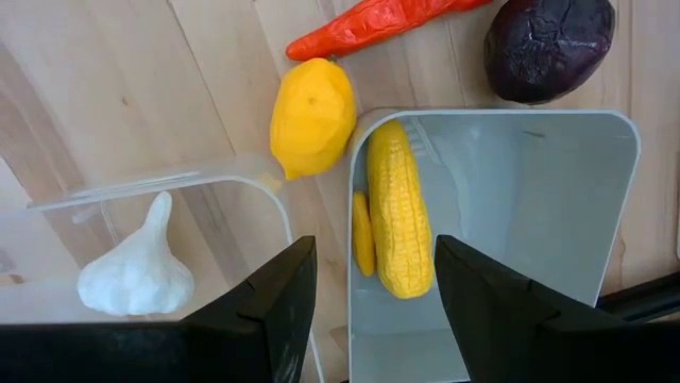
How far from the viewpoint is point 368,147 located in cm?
22.0

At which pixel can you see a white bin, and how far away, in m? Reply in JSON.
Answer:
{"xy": [553, 213], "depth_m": 0.209}

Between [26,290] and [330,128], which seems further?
[26,290]

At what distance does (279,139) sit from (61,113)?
138 millimetres

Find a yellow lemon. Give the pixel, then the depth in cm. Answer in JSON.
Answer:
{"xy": [311, 117], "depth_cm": 17.8}

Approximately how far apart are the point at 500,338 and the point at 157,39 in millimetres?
222

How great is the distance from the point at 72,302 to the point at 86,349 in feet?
0.905

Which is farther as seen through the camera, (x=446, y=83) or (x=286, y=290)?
(x=446, y=83)

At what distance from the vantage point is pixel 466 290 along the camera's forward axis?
8.3cm

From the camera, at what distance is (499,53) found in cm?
18.2

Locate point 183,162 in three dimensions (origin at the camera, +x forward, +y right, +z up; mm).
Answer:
(220, -103, 20)

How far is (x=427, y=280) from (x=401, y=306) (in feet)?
0.188

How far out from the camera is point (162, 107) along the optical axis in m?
0.209

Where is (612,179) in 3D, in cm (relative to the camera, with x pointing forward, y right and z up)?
(16.8, 13.3, 0.7)

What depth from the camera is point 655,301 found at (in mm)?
282

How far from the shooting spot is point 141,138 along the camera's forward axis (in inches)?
8.39

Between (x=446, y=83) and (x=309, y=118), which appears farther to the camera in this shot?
(x=446, y=83)

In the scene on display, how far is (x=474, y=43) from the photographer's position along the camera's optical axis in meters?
0.213

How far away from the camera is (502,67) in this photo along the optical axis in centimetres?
18.5
